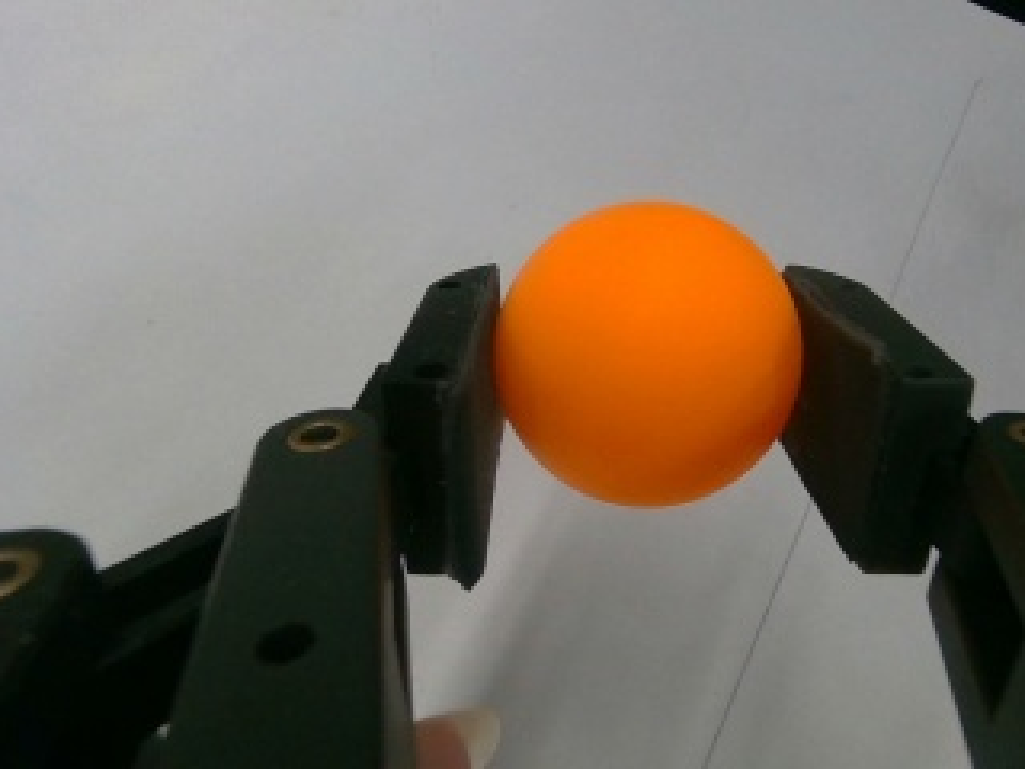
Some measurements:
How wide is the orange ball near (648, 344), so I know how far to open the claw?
1.7 inches
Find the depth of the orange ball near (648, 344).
3.5 inches
